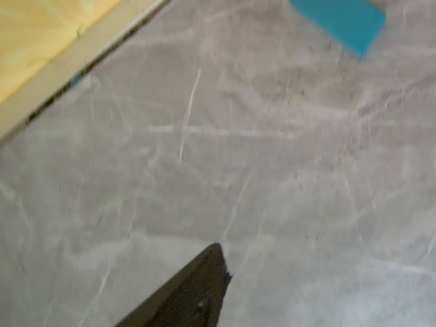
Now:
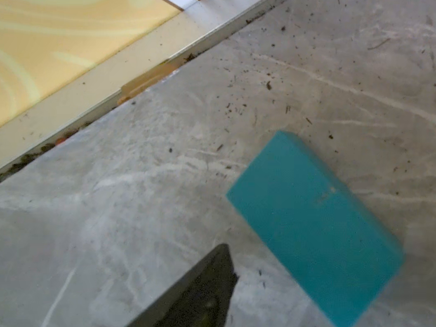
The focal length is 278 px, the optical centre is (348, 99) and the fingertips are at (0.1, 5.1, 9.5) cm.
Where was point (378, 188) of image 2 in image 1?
out of view
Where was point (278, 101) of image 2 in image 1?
out of view
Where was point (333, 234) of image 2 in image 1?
[349, 9]
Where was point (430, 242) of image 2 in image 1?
[398, 16]
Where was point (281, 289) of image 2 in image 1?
[323, 54]
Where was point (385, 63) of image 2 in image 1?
out of view
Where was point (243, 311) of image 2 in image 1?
[305, 69]
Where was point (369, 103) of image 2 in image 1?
out of view
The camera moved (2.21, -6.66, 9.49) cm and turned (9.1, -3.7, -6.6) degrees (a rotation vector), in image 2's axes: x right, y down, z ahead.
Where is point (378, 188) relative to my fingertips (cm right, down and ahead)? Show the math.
Match in image 1: out of view, so can't triangulate
Depth by eye ≈ 10.7 cm
Right of the camera ≈ 1.2 cm
Down from the camera ≈ 3.2 cm
Offset = (right, down, depth) - fingertips = (1.2, 3.2, 10.7) - (0.1, 5.1, 9.5) = (1.1, -1.9, 1.2) cm
Between the fingers? no
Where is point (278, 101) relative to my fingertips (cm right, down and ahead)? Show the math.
Match in image 1: out of view, so can't triangulate
Depth by eye ≈ 12.0 cm
Right of the camera = (x - centre x) · depth / focal length = (278 - 348) · 12.0 / 278 = -3.0 cm
Down from the camera = (y - centre y) · depth / focal length = (101 - 99) · 12.0 / 278 = 0.1 cm
Offset = (right, down, depth) - fingertips = (-3.0, 0.1, 12.0) - (0.1, 5.1, 9.5) = (-3.1, -5.0, 2.5) cm
Between the fingers? no
